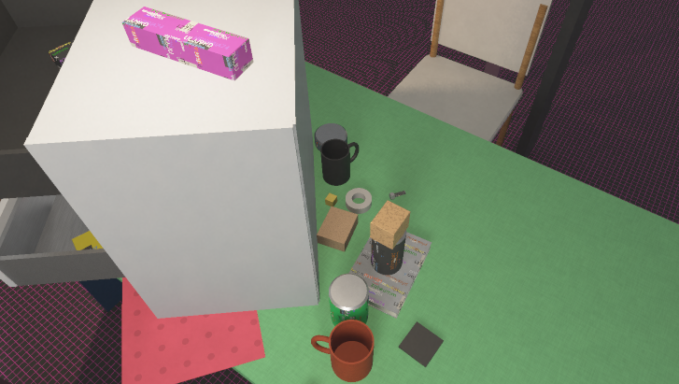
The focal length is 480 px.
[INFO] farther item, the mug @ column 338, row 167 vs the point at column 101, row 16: mug @ column 338, row 167
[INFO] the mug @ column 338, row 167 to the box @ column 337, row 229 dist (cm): 15.4
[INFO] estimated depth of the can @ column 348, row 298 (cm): 87.3
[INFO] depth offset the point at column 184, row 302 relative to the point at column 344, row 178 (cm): -23.2
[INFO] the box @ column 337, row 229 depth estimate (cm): 105.7
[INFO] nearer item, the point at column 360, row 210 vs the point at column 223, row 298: point at column 223, row 298
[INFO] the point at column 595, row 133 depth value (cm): 236.7
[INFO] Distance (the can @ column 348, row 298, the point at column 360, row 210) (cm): 28.5
